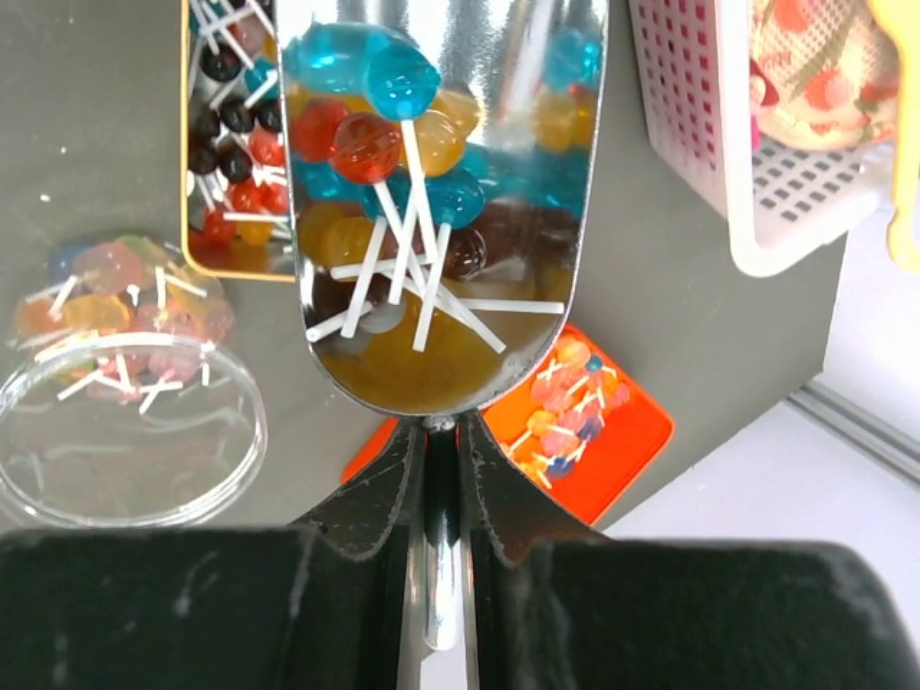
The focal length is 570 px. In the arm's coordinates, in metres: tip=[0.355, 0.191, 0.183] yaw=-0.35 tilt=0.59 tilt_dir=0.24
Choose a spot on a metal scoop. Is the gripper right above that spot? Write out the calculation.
Metal scoop: pixel (500, 55)
Where the gripper would land: (290, 242)
Error right in the image ≈ 0.014 m
Error up in the image ≈ 0.087 m
Image right, in the arm's axes = (cos(yaw), sin(yaw)) = (cos(-0.35), sin(-0.35)) = (0.939, -0.343)
Image up, in the arm's axes = (-sin(yaw), cos(yaw)) = (0.343, 0.939)
Move = error right · image right + error up · image up = 0.014 · (0.939, -0.343) + 0.087 · (0.343, 0.939) = (0.043, 0.077) m
Target = tip + move = (0.355, 0.191) + (0.043, 0.077) = (0.398, 0.268) m
Length of the move = √(0.043² + 0.077²) = 0.088 m
Lined up (within 0.02 m)? 0.088 ≥ 0.02, so no
